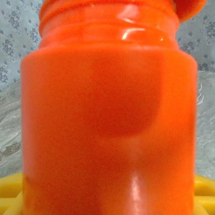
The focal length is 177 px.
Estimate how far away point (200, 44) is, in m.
0.541
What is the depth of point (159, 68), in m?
0.045
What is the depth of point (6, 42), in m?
0.535
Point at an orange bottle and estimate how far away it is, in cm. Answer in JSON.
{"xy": [109, 125], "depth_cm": 4.4}
